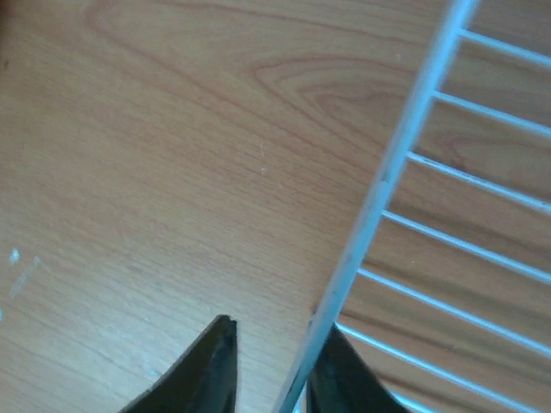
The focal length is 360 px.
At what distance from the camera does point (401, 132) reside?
17.4 cm

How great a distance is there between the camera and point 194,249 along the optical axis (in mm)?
189

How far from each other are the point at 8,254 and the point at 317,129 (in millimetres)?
183

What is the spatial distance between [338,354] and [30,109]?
204 millimetres

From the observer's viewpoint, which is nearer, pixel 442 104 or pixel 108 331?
pixel 442 104

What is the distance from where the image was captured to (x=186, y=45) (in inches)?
7.10

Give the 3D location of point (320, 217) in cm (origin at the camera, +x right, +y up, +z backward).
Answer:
(2.2, -0.6, -18.2)

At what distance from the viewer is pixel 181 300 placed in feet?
0.63

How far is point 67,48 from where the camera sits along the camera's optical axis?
18.6cm

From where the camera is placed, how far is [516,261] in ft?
0.57

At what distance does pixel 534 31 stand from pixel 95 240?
0.784 feet

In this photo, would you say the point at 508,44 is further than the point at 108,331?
No

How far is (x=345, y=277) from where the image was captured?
0.600 ft

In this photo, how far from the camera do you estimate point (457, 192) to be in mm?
174

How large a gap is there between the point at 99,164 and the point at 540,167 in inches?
8.59

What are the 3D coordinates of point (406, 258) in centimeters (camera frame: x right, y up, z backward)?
(6.5, -2.6, -17.9)

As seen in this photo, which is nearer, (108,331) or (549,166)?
(549,166)

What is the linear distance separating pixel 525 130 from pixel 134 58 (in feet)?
0.64

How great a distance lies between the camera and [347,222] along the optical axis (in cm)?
18.1

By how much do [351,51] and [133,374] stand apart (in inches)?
8.05

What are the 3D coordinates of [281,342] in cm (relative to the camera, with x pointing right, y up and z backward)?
(0.3, -7.1, -18.9)
